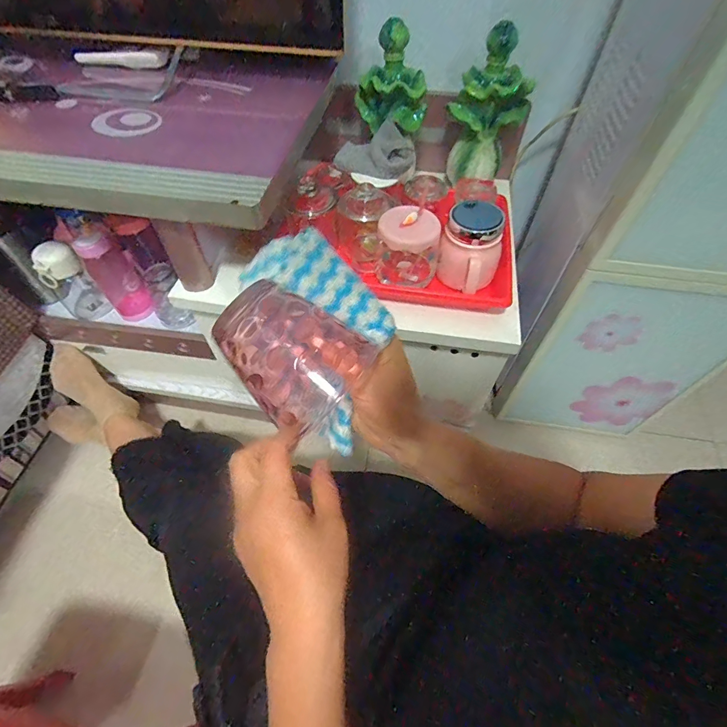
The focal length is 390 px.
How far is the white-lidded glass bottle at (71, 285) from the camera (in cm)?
72.9
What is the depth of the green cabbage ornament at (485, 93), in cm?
66.4
